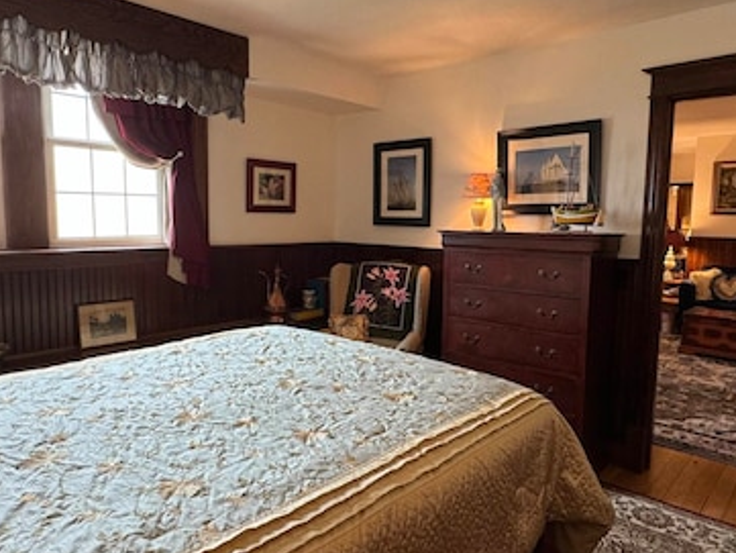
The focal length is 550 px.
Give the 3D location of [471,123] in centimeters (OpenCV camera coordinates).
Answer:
(70, -105, 374)

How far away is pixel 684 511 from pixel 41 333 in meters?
3.36

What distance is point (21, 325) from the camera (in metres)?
2.85

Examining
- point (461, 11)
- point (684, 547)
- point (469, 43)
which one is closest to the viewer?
point (684, 547)

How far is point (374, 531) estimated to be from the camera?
1160 millimetres

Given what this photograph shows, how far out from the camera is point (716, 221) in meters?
6.65

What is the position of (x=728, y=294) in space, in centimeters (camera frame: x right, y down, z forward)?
(371, 18, 574)

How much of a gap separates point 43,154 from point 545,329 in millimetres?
2885

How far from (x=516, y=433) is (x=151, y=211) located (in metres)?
2.75

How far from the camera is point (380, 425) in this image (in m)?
1.59

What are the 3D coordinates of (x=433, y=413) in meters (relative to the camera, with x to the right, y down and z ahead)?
(0.20, 0.42, 1.69)

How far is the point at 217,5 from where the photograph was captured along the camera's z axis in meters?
2.80

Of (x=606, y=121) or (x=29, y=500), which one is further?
(x=606, y=121)

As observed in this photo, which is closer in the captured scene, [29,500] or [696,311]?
[29,500]

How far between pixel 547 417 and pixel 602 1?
6.95 ft

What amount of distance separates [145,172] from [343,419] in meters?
2.52

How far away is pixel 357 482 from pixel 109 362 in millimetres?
1359

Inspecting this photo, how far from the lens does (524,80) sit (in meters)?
3.49

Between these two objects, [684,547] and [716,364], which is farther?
[716,364]

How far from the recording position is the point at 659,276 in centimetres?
305

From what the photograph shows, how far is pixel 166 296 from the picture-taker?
347 centimetres

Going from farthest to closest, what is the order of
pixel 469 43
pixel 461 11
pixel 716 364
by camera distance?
pixel 716 364
pixel 469 43
pixel 461 11

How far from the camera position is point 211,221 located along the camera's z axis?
12.1 ft
